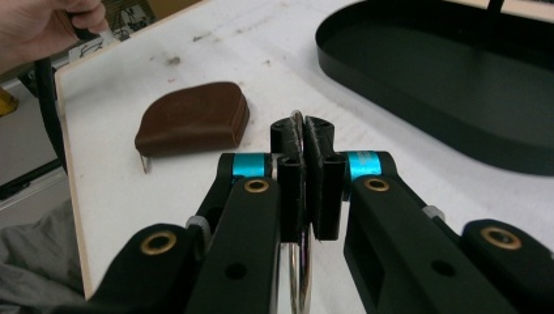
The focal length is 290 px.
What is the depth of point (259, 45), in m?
0.405
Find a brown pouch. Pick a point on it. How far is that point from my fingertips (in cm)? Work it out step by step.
Where the fingertips would meet: pixel (299, 173), depth ≈ 11.2 cm
Brown pouch: pixel (195, 121), depth ≈ 27.0 cm
Forward = object depth − fingertip depth = 27.0 − 11.2 = 15.8 cm
Right of the fingertips ≈ -8.6 cm
Down from the fingertips ≈ -4.0 cm
Total distance = √(forward² + right² + down²) = √(15.8² + (-8.6)² + (-4.0)²) = 18.4 cm
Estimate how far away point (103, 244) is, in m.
0.236
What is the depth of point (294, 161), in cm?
8.9
